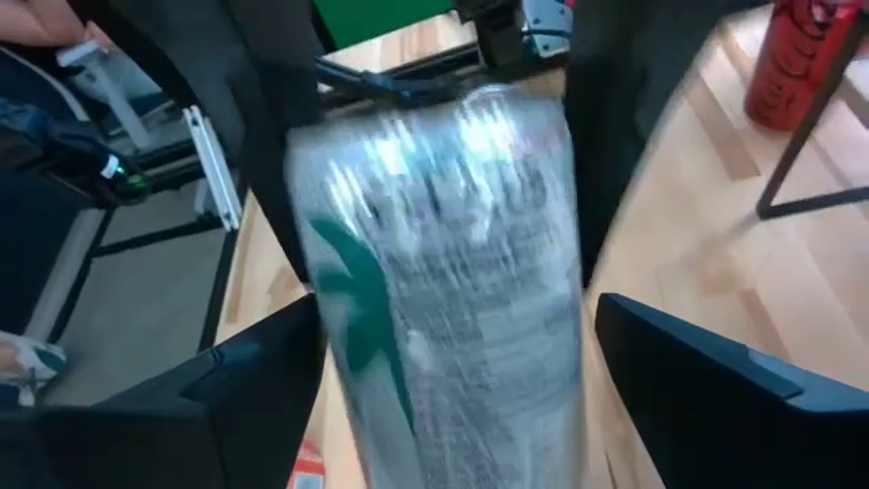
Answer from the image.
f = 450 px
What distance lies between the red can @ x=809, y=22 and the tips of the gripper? 35.3 cm
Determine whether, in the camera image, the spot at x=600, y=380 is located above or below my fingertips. below
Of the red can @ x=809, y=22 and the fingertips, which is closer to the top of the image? the red can @ x=809, y=22
